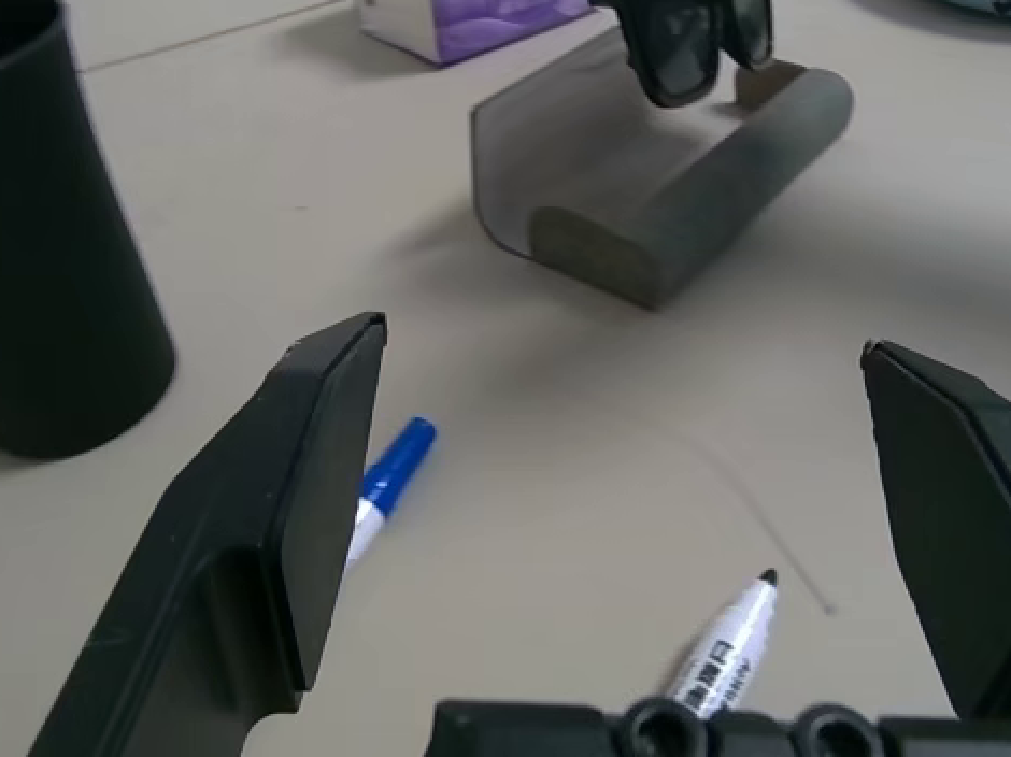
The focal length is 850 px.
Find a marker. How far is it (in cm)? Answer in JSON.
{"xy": [713, 680], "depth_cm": 18.5}
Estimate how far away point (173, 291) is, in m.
0.33
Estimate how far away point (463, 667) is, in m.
0.20
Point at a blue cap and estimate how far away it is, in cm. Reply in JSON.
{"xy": [388, 476], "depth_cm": 23.8}
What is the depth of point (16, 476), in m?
0.26
